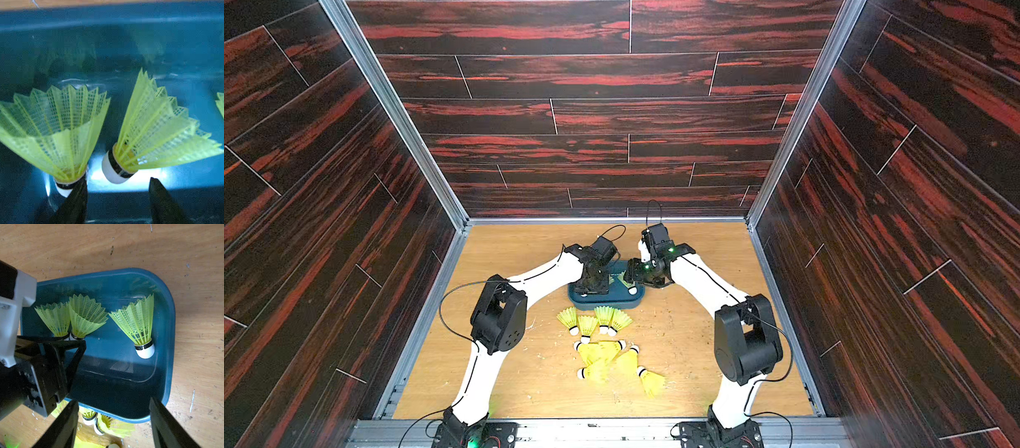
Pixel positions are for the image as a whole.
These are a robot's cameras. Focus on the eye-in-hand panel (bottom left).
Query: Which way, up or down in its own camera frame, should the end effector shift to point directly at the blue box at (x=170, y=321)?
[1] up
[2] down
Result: [1] up
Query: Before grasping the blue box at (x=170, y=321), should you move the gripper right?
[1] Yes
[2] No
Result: [1] Yes
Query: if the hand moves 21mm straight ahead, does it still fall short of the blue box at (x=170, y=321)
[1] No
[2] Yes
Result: [2] Yes
